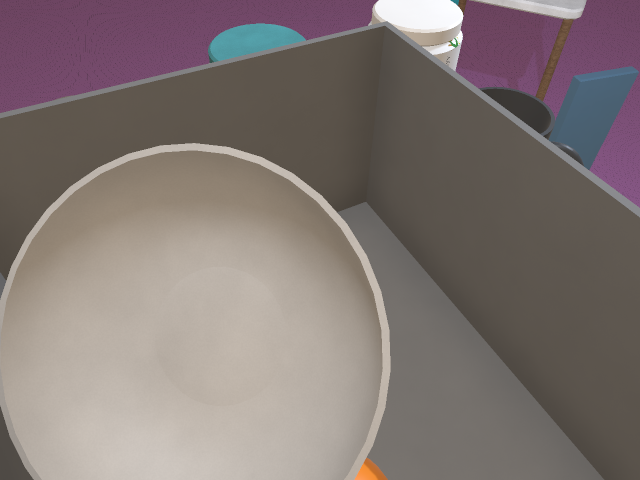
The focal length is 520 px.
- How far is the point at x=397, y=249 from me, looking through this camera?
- 44.4 cm
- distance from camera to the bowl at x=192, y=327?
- 26.0 cm
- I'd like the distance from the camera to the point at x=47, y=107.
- 28.9 cm
